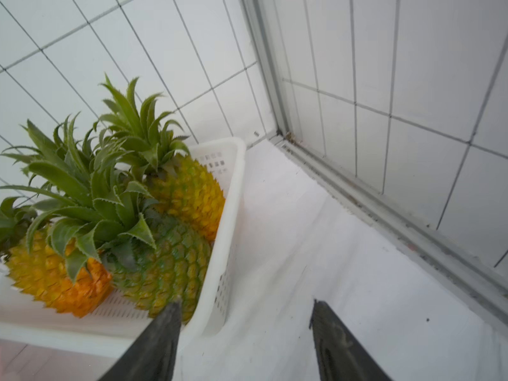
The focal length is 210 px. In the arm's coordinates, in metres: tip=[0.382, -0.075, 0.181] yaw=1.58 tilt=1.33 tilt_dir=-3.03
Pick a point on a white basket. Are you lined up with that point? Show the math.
White basket: pixel (230, 230)
Spot straight below the gripper: below the picture
Gap right in the picture ~ -0.046 m
Gap up in the picture ~ 0.100 m
Picture right, in the arm's axes = (cos(yaw), sin(yaw)) = (cos(1.58), sin(1.58)) = (-0.009, 1.000)
Picture up, in the arm's axes = (-sin(yaw), cos(yaw)) = (-1.000, -0.009)
Move = gap right * picture right + gap up * picture up = -0.046 * (-0.009, 1.000) + 0.100 * (-1.000, -0.009) = (-0.100, -0.047) m
Goal = tip + move = (0.382, -0.075) + (-0.100, -0.047) = (0.282, -0.122) m
Distance to move = sqrt((-0.100)**2 + (-0.047)**2) = 0.110 m
Lined up (within 0.02 m)? 0.110 >= 0.02, so no
